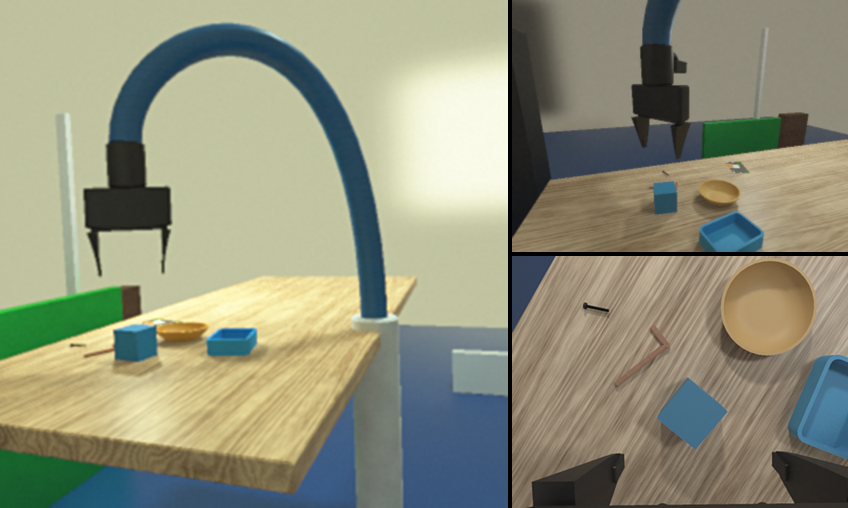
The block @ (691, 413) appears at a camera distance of 250 millimeters.
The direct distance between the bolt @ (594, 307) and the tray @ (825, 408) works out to 285 millimeters.
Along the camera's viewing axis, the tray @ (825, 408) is 295 millimeters out.
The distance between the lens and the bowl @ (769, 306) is 287 millimeters.
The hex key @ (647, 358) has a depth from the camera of 290 millimeters.
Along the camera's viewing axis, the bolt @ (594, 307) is 287 millimeters out.
